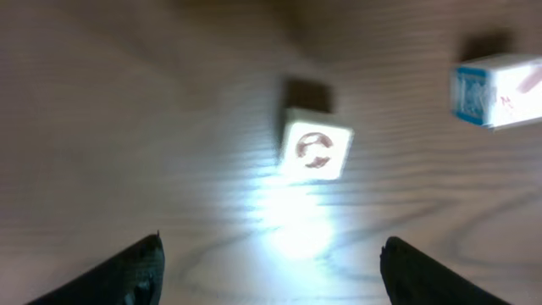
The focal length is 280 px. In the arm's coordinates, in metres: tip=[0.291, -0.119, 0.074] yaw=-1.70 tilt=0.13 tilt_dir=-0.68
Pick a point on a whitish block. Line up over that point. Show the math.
Whitish block: at (317, 139)
Spot straight below the gripper: (262, 161)
Error right in the image: about 0.027 m
Error up in the image: about 0.023 m
Image right, in the arm's axes = (cos(yaw), sin(yaw)) = (cos(-1.70), sin(-1.70)) = (-0.129, -0.992)
Image up, in the arm's axes = (-sin(yaw), cos(yaw)) = (0.992, -0.129)
Move = error right * image right + error up * image up = 0.027 * (-0.129, -0.992) + 0.023 * (0.992, -0.129) = (0.019, -0.030) m
Goal = tip + move = (0.291, -0.119) + (0.019, -0.030) = (0.310, -0.149) m
Length of the move = sqrt(0.019^2 + (-0.030)^2) = 0.036 m
Already lined up (within 0.02 m)? 0.036 >= 0.02, so no
